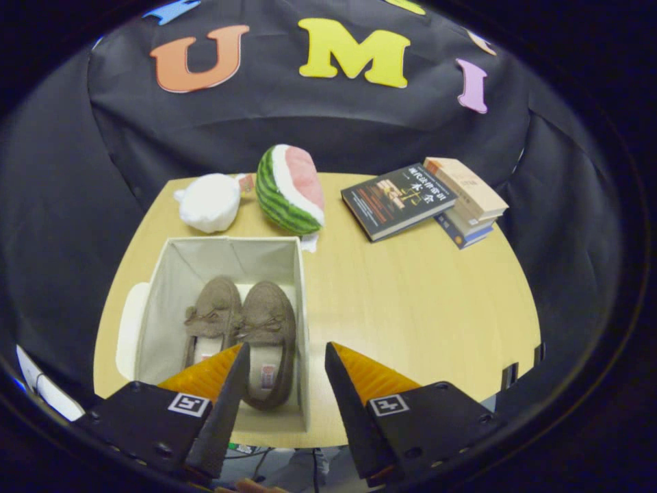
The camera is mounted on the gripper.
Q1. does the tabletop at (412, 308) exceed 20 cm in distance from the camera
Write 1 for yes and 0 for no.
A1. 1

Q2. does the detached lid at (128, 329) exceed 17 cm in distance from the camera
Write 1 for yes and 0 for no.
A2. 1

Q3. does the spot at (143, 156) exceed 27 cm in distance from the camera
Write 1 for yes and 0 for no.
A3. 1

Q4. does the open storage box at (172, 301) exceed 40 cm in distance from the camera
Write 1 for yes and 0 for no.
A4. 0

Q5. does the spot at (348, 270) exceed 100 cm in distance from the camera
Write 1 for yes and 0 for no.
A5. 0

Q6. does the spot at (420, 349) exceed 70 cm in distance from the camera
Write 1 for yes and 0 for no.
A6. 0

